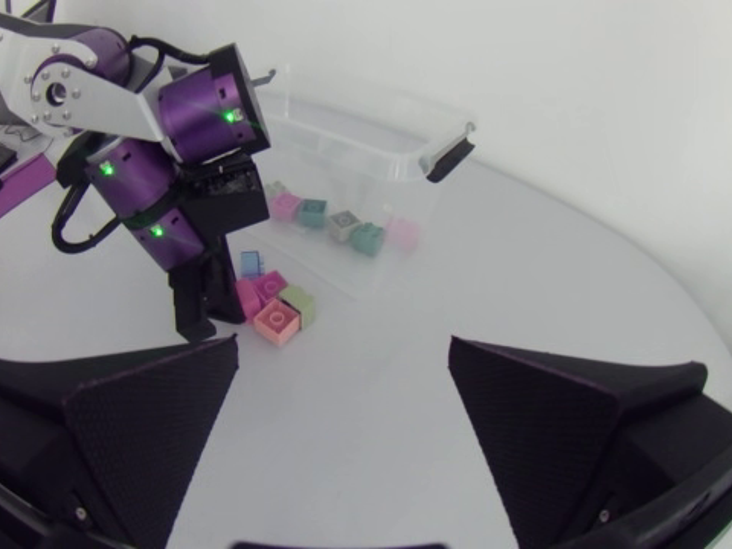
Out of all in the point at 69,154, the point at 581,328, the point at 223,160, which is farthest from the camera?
the point at 581,328

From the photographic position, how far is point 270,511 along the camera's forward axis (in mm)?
208

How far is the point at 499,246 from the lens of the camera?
1.497 ft

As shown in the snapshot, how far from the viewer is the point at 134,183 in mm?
170

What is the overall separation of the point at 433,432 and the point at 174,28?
1.32 metres

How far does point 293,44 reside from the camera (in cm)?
68.6

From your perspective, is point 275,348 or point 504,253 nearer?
point 275,348

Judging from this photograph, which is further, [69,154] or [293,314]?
[293,314]

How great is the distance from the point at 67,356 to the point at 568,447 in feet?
1.32

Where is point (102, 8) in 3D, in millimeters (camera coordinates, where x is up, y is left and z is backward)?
(1304, 1285, -937)

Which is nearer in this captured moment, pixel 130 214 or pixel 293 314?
pixel 130 214

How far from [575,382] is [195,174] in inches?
9.03

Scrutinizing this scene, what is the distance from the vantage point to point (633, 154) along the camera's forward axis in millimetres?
456

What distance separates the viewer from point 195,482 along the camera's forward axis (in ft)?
0.69

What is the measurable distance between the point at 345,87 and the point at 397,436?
1.280ft

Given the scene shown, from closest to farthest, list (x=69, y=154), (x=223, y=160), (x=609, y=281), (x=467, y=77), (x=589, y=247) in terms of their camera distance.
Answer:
1. (x=69, y=154)
2. (x=223, y=160)
3. (x=609, y=281)
4. (x=589, y=247)
5. (x=467, y=77)

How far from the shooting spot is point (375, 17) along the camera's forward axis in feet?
1.83

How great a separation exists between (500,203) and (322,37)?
0.53 meters

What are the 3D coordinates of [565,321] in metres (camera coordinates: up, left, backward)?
(-0.059, -0.244, -0.373)

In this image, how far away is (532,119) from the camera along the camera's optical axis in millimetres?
535

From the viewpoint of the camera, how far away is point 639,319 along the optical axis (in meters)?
0.39

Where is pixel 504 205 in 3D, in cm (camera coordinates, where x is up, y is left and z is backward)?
(11.3, -23.1, -53.8)

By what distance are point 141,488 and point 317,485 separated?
21.7 cm
